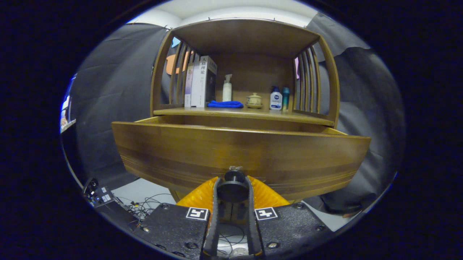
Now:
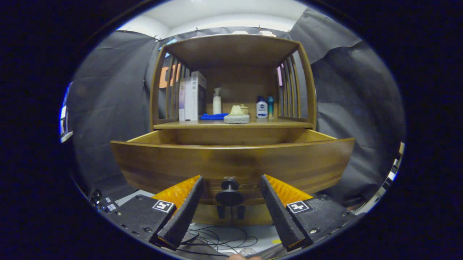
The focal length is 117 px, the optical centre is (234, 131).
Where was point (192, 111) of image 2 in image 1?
[199, 96]
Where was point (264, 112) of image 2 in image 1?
[279, 103]
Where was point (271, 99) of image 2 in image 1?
[286, 91]
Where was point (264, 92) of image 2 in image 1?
[280, 83]
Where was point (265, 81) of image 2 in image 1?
[281, 72]
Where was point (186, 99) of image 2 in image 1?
[193, 84]
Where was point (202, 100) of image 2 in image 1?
[210, 87]
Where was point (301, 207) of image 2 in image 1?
on the gripper
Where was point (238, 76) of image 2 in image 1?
[253, 64]
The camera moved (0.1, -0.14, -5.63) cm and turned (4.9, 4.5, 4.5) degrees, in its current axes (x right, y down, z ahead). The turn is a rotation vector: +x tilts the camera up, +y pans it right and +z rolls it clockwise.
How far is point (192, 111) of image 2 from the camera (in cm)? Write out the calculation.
Match in image 1: (199, 96)
Lens distortion: too large to triangulate
Depth: about 50.0 cm
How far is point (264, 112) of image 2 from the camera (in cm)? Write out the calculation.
Match in image 1: (279, 103)
Lens distortion: too large to triangulate
Depth: about 62.3 cm
